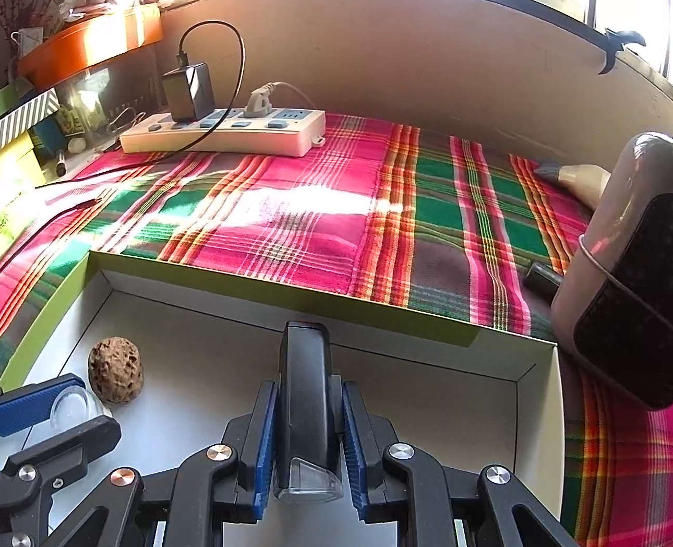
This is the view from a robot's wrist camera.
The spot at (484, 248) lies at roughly 20.7cm from the camera.
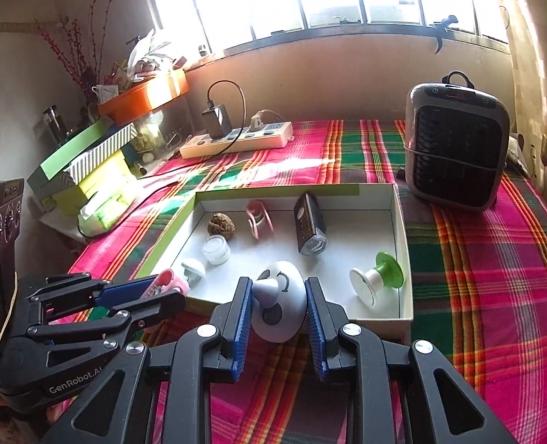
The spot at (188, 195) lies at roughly 37.5cm from the camera.
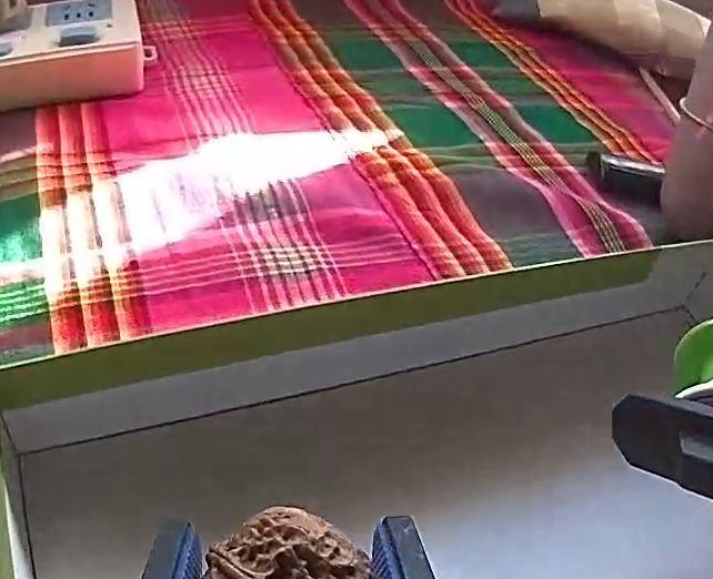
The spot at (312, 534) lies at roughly 10.7cm from the camera.
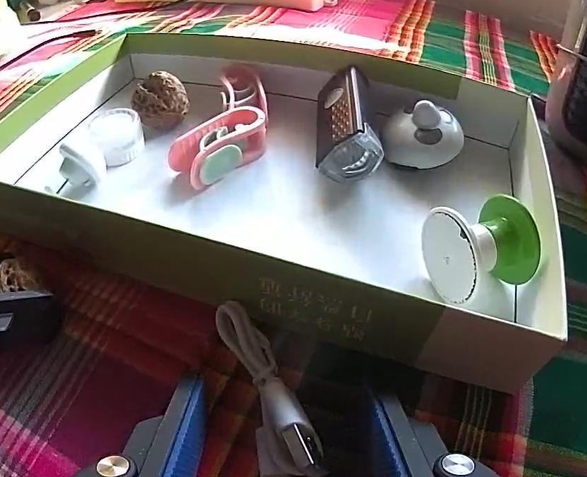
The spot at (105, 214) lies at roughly 12.6cm from the camera.
